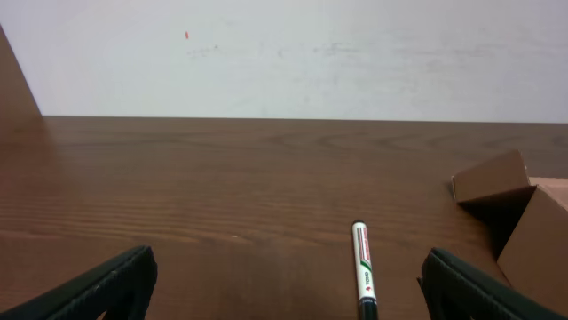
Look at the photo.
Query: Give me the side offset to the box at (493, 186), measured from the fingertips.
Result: right: 22.2 cm
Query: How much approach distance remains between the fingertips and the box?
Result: 19.1 cm
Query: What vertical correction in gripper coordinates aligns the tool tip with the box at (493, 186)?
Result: down: 8.6 cm
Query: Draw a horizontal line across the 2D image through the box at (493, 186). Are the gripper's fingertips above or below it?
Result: below
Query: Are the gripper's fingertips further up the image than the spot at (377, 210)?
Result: no
